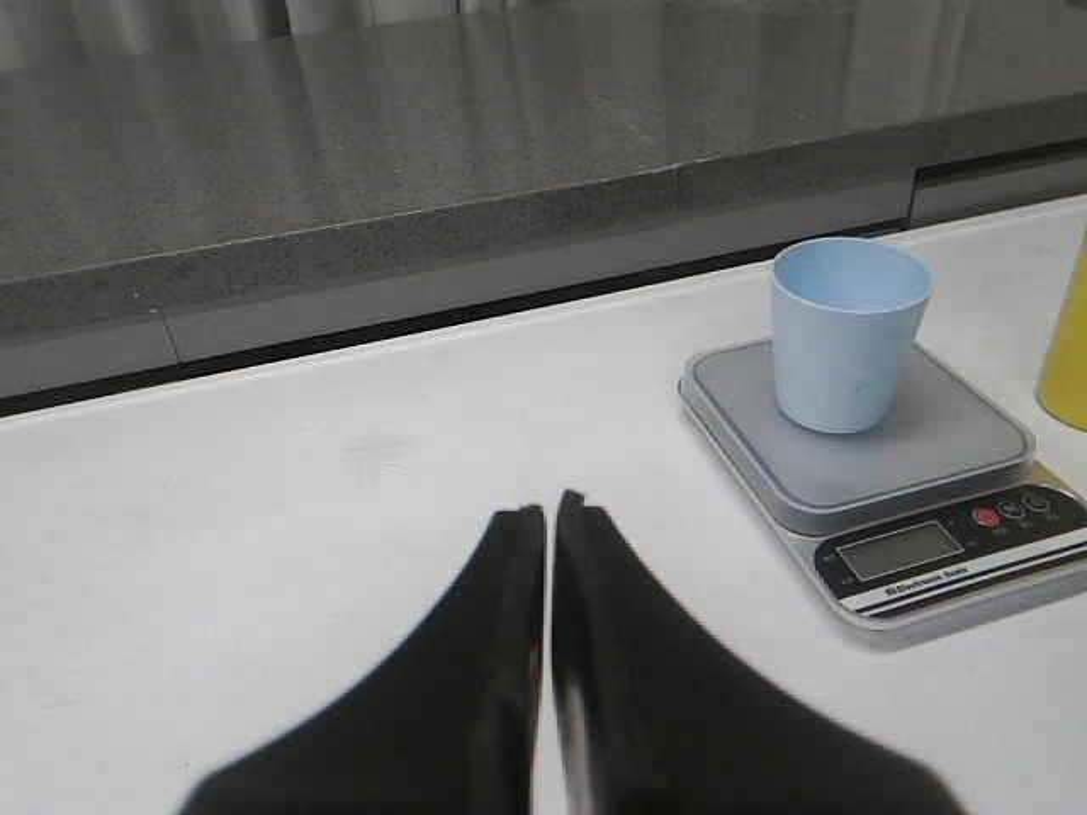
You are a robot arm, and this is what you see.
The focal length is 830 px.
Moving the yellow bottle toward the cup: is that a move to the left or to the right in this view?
Left
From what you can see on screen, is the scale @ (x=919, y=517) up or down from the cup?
Down
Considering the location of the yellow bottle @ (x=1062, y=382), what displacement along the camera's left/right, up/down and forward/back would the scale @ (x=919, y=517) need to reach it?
11.8cm right; 6.4cm up; 8.0cm forward
